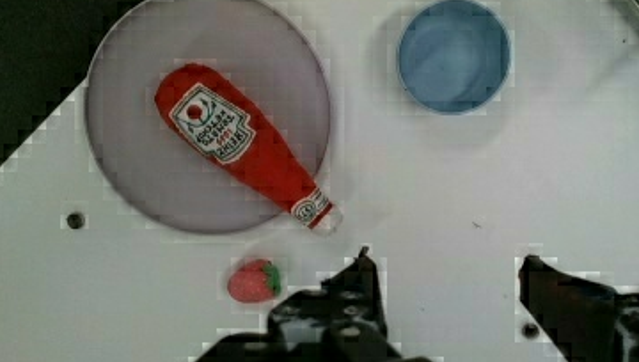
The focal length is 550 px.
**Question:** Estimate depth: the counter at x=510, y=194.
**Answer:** 57.2 centimetres

